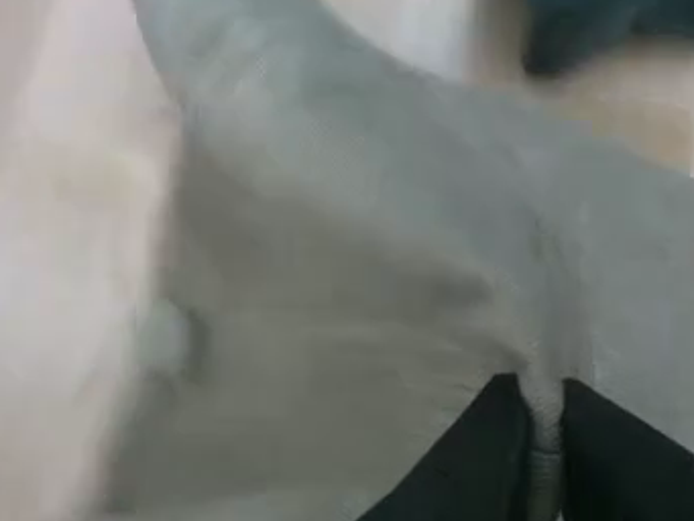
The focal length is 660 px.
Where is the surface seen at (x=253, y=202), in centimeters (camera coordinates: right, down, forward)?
(-2.2, -1.4, 16.7)

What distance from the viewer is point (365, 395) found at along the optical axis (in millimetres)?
161

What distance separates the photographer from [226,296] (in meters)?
0.173

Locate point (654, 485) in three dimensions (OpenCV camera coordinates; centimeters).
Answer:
(3.1, 2.3, 6.3)

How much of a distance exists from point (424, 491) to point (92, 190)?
14.5 cm

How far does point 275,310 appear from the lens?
6.62 inches

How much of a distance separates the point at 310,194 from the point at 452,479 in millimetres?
98

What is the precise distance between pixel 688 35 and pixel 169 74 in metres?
0.147

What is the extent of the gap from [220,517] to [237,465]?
13 mm

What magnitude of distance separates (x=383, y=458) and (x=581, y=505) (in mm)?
83

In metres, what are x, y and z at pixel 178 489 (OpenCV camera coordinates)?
(-0.041, 0.057, 0.170)

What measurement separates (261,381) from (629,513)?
0.387 feet

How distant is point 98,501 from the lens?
0.559ft

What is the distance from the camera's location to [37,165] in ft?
0.614

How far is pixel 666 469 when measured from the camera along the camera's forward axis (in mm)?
66

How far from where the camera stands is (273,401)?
16.9 centimetres

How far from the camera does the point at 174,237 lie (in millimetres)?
179

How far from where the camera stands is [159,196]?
183mm
